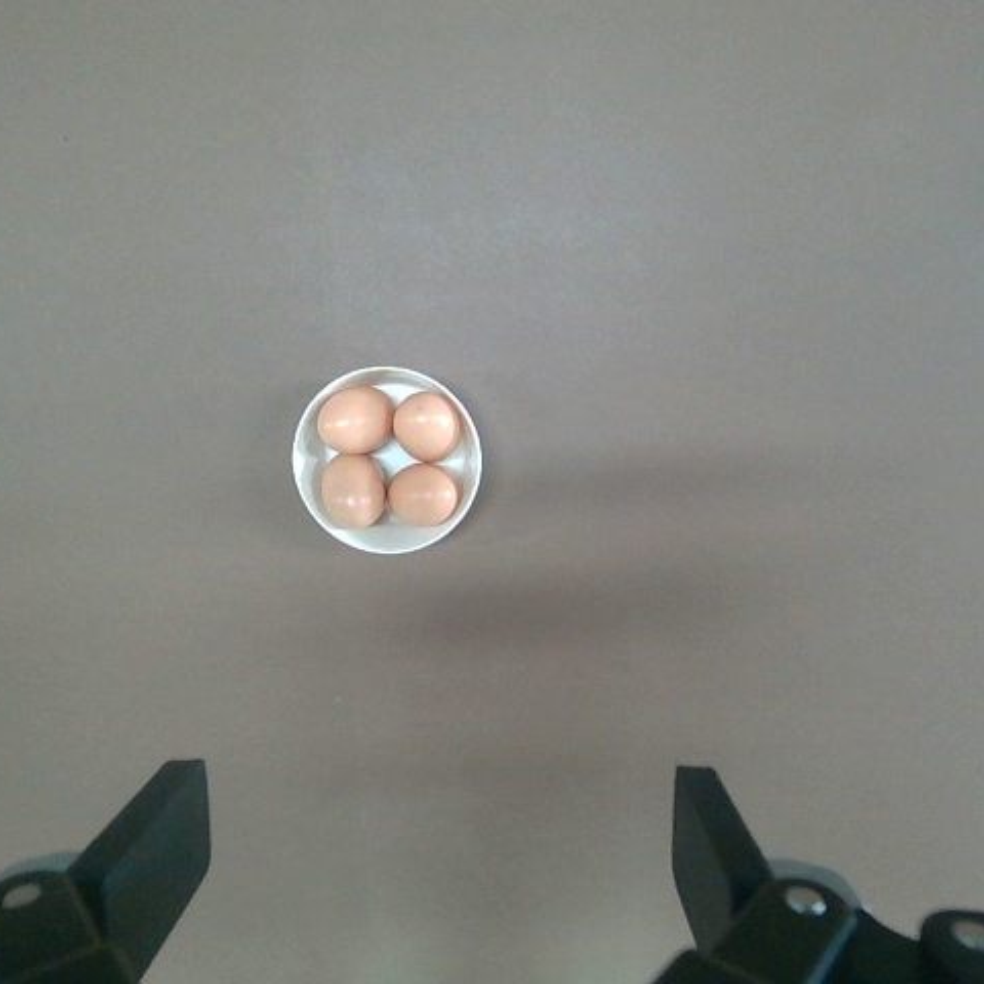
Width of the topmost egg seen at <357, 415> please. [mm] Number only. 46
